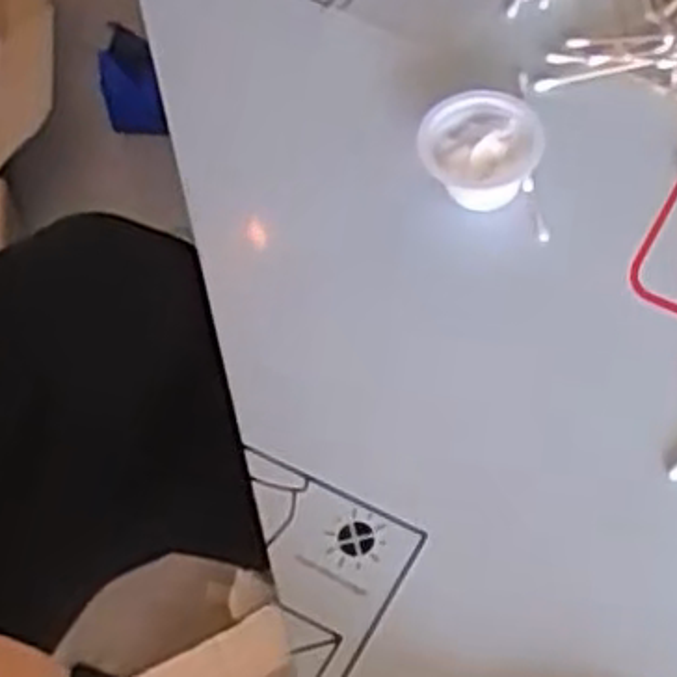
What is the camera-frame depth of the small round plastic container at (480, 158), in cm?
51.8
